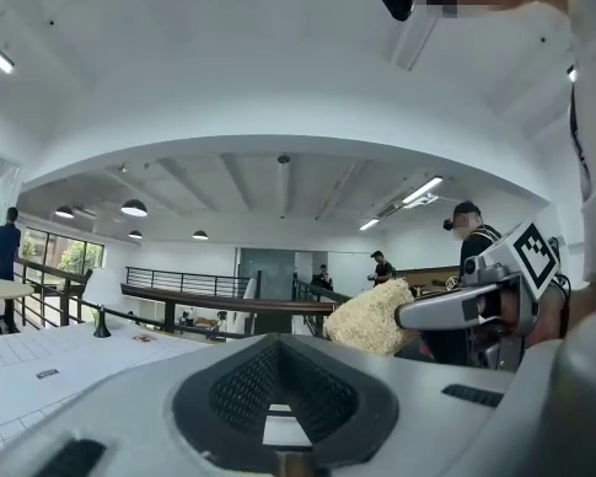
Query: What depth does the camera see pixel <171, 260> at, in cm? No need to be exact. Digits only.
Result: 588
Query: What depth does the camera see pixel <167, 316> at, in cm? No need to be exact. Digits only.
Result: 101
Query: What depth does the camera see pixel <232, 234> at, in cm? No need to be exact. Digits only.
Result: 627
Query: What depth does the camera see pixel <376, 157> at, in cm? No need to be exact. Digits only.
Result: 151
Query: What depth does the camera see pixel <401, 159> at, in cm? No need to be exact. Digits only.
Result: 150
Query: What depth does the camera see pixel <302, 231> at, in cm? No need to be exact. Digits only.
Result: 655
